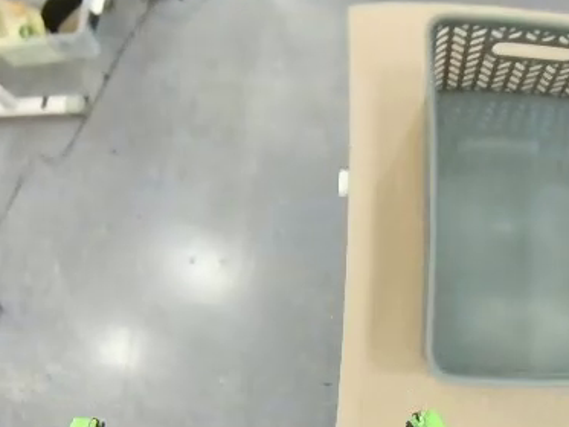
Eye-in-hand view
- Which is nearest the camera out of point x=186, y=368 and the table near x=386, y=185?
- the table near x=386, y=185
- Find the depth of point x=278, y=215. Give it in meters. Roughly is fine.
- 1.45 meters
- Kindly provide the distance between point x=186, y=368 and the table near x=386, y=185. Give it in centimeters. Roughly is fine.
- 100 centimeters
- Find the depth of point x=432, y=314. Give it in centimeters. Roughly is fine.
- 38 centimeters
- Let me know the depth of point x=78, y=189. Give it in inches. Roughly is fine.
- 61 inches
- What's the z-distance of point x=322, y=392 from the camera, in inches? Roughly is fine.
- 52 inches
